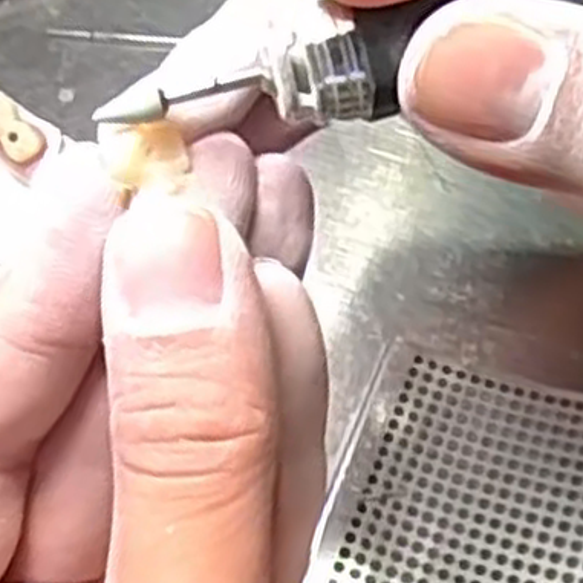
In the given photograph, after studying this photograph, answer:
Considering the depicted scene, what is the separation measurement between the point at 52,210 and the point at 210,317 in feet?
0.479

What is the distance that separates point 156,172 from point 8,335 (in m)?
0.029

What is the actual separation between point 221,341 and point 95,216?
2.4 cm

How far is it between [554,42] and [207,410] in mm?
61

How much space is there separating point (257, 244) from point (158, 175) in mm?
19

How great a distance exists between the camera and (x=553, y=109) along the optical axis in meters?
0.132

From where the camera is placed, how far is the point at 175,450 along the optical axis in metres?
0.134

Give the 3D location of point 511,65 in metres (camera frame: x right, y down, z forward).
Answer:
(0.026, -0.027, 0.130)

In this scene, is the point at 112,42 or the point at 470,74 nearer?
the point at 470,74

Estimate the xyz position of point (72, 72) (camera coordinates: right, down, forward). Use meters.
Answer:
(-0.063, -0.063, 0.310)

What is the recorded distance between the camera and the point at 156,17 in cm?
32.2

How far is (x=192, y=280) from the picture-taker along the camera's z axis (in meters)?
0.140

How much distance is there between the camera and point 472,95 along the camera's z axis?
0.432 feet

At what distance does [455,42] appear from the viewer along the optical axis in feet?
0.423

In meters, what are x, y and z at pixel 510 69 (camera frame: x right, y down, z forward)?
(0.026, -0.026, 0.130)

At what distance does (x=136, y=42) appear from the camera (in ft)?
1.034

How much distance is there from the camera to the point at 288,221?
15.8 centimetres

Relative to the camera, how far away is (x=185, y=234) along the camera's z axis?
140 millimetres

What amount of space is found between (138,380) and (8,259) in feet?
0.465
